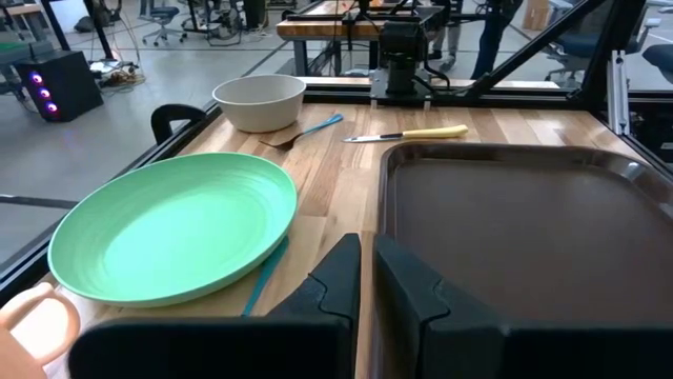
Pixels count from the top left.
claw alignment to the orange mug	22.7 centimetres left; 13.1 centimetres down
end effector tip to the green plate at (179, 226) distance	36.9 centimetres
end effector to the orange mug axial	8.1 centimetres
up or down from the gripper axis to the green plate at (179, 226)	down
